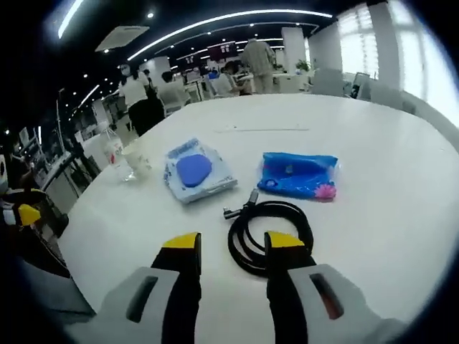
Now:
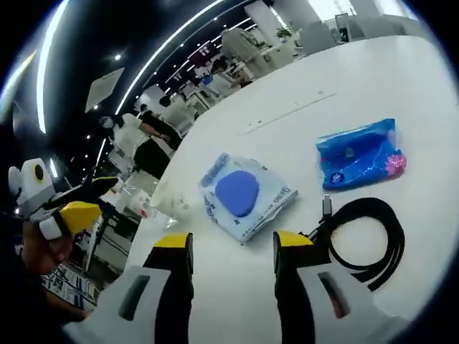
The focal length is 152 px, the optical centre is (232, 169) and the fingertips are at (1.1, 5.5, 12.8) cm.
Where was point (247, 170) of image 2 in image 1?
[208, 156]
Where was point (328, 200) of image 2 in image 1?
[256, 193]
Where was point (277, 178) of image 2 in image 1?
[227, 168]
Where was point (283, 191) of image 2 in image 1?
[227, 178]
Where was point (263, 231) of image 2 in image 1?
[202, 200]
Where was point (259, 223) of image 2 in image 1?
[200, 194]
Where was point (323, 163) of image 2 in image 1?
[264, 169]
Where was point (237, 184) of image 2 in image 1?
[195, 163]
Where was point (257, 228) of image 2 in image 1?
[197, 196]
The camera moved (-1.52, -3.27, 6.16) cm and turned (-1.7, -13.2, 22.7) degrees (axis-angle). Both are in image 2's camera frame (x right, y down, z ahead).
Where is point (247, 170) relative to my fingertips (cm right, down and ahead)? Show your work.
Match in image 1: (208, 156)
Lens distortion: small
With the camera's turn undone = (208, 156) rotated by (1.7, 13.2, -22.7) degrees = (238, 155)
Disparity in y = 155 − 170 = -15 px
Pixels from centre = 155 − 169 = -14 px
Depth = (focal length × move down − pixels from centre × move ahead) / disparity = (152 × (-3.27) − (-14) × 6.16) / (-15) = (-497.04 − (-86.24)) / (-15) = -410.8 / (-15) = 27.4 cm
Right of the camera = (x − centre x) × depth / focal length = (247 − 232) × 27.4 / 152 = 2.7 cm
Down from the camera = (y − centre y) × depth / focal length = (170 − 169) × 27.4 / 152 = 0.2 cm
Offset = (right, down, depth) − fingertips = (2.7, 0.2, 27.4) − (1.1, 5.5, 12.8) = (1.6, -5.3, 14.6) cm
Between the fingers? no
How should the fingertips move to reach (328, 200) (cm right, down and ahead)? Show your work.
Match in image 1: (256, 193)
Lens distortion: too large to triangulate
Depth by eye ≈ 14.4 cm
Right of the camera ≈ 10.9 cm
Down from the camera ≈ 3.5 cm
Offset = (right, down, depth) − fingertips = (10.9, 3.5, 14.4) − (1.1, 5.5, 12.8) = (9.8, -2.0, 1.6) cm
Between the fingers? no
